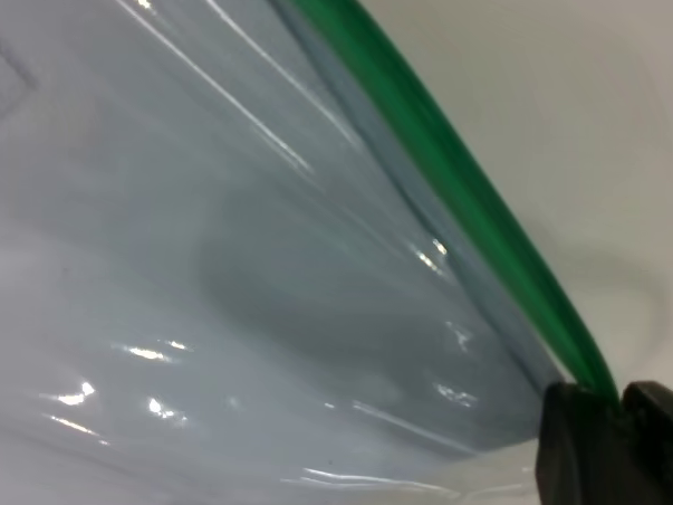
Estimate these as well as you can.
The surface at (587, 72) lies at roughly 192 millimeters from the camera.
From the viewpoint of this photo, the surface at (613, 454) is 101 millimeters away.
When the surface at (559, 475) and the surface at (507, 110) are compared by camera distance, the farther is the surface at (507, 110).
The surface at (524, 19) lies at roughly 189 millimeters from the camera.
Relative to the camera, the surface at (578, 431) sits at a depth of 114 millimeters.
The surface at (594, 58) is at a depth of 193 millimeters.
